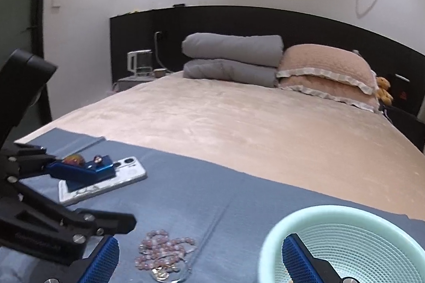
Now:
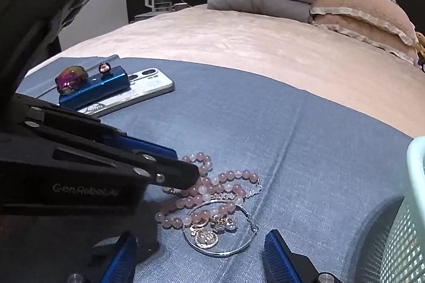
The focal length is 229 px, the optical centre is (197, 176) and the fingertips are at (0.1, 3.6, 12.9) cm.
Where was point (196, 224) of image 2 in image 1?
[156, 267]
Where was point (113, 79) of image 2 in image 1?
[104, 169]
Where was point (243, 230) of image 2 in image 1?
[183, 271]
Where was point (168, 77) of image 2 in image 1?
[142, 166]
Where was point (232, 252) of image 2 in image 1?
[175, 282]
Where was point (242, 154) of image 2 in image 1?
[187, 227]
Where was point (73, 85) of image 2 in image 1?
[75, 170]
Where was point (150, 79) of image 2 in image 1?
[130, 168]
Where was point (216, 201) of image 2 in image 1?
[169, 255]
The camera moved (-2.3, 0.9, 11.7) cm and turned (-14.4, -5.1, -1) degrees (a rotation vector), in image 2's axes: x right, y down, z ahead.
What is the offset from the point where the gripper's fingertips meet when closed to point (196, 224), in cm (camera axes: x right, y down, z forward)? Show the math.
In image 1: (156, 267)
Lens distortion: too large to triangulate
Depth: about 14.0 cm
Right of the camera = (x - centre x) * depth / focal length = (196 - 197) * 14.0 / 229 = -0.1 cm
Down from the camera = (y - centre y) * depth / focal length = (224 - 176) * 14.0 / 229 = 2.9 cm
From the fingertips = (right, down, depth) - fingertips = (-0.1, 2.9, 14.0) - (0.1, 3.6, 12.9) = (-0.2, -0.7, 1.1) cm
Between the fingers? maybe
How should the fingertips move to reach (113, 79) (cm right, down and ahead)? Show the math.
In image 1: (104, 169)
Lens distortion: too large to triangulate
Depth: about 24.0 cm
Right of the camera: about -10.0 cm
Down from the camera: about -11.4 cm
From the fingertips = (right, down, depth) - fingertips = (-10.0, -11.4, 24.0) - (0.1, 3.6, 12.9) = (-10.1, -15.0, 11.1) cm
Between the fingers? no
